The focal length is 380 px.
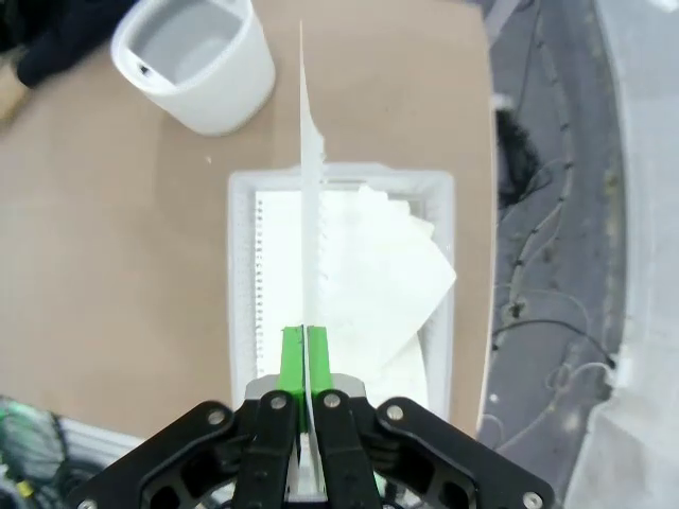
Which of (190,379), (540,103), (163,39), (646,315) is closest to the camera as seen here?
(163,39)

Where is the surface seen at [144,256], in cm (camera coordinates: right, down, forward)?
(-23.4, -0.8, 42.4)

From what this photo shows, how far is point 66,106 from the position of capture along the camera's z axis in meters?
0.418

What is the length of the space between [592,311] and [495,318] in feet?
1.429

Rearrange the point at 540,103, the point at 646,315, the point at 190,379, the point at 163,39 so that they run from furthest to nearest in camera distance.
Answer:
the point at 540,103, the point at 646,315, the point at 190,379, the point at 163,39

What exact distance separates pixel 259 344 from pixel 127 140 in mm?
302

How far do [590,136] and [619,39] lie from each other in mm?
532

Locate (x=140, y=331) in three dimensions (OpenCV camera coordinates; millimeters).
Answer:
(-244, 84, 427)

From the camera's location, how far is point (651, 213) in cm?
109.6

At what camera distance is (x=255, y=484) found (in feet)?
0.242

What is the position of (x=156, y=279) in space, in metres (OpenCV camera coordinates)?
(-0.218, 0.020, 0.425)

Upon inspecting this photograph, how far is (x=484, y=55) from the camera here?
417 millimetres

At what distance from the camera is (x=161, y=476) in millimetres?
76

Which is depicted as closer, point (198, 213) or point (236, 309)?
point (236, 309)

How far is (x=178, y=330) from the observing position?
0.427m

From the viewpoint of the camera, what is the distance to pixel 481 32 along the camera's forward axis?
41.6 centimetres

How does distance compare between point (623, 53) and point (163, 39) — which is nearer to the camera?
point (163, 39)

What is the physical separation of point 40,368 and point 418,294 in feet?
1.752

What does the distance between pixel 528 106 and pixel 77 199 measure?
4.819ft

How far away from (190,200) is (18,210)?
29.9cm

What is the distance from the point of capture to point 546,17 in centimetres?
126.6

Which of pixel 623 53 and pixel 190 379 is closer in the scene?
pixel 190 379

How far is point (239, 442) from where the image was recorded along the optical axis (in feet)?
0.308
